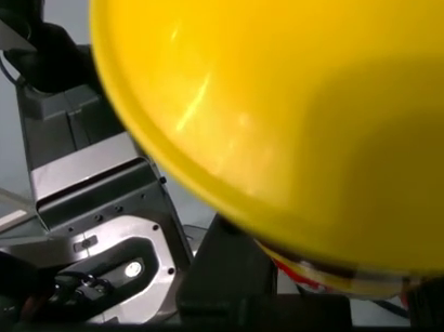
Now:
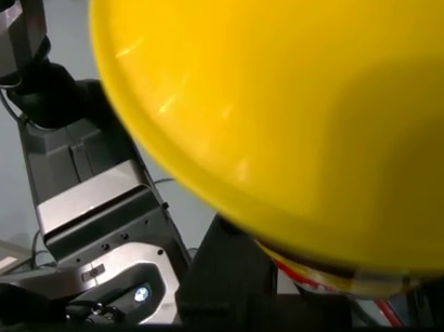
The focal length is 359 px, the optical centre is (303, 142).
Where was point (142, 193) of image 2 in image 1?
[139, 165]
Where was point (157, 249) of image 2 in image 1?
[152, 224]
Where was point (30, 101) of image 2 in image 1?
[28, 61]
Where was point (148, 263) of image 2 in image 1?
[143, 238]
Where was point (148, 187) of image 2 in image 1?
[146, 160]
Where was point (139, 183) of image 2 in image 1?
[137, 155]
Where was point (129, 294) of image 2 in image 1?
[121, 268]
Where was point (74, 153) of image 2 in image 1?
[71, 119]
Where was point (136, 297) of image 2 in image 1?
[128, 272]
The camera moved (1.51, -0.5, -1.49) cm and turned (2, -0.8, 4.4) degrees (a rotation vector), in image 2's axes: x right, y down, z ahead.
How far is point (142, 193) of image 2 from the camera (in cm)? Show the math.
Same point in image 1: (139, 165)
Lens distortion: small
Corrected for the turn = (139, 165) rotated by (-2, 0.8, -4.4) degrees = (147, 190)
Parallax in x = 147 − 142 = 5 px, too small to triangulate
Depth ≈ 47.2 cm
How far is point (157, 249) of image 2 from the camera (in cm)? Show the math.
Same point in image 1: (152, 224)
Lens distortion: small
Corrected for the turn = (152, 224) rotated by (-2, 0.8, -4.4) degrees = (164, 248)
Parallax in x = 164 − 157 = 7 px, too small to triangulate
Depth ≈ 44.0 cm
